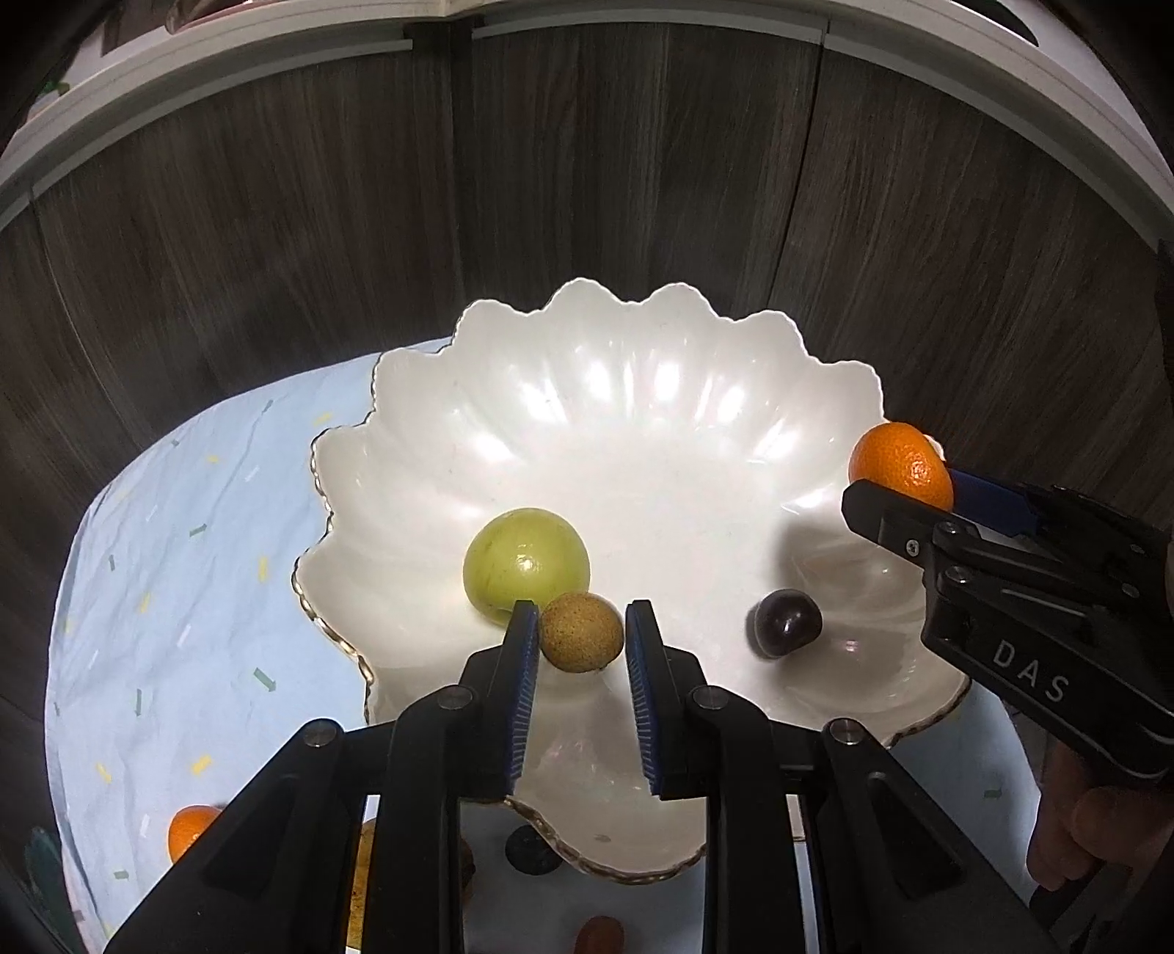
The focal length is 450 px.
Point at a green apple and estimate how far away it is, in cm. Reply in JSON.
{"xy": [525, 563], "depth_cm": 15.3}
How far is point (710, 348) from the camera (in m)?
0.25
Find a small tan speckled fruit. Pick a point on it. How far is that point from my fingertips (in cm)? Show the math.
Where the fingertips would meet: at (580, 615), depth ≈ 13.1 cm
Small tan speckled fruit: at (582, 632), depth ≈ 10.4 cm
Forward = object depth - fingertip depth = 10.4 - 13.1 = -2.7 cm
Right of the fingertips ≈ 0.0 cm
Down from the fingertips ≈ -0.3 cm
Straight-line distance = sqrt(forward^2 + right^2 + down^2) = sqrt((-2.7)^2 + 0.0^2 + (-0.3)^2) = 2.7 cm
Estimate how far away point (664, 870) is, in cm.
7.8
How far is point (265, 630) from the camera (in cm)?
17.4
